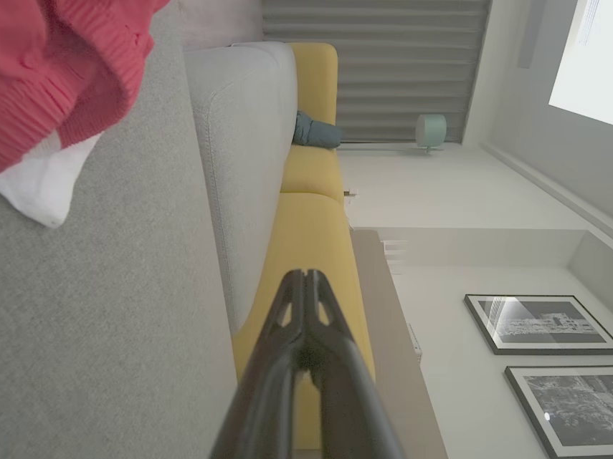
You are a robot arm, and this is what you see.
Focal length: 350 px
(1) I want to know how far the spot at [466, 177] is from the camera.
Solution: Roughly 2.90 m from the viewpoint.
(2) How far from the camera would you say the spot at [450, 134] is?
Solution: Roughly 3.79 m.
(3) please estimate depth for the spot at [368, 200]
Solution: About 2.45 m from the camera.
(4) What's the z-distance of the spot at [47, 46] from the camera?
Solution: 0.13 m from the camera.
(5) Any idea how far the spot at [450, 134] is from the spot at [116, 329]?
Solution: Estimated: 4.08 m.
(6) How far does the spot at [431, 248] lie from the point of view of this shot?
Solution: It's roughly 2.15 m from the lens.
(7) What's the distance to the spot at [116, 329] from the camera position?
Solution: Somewhere near 0.21 m.
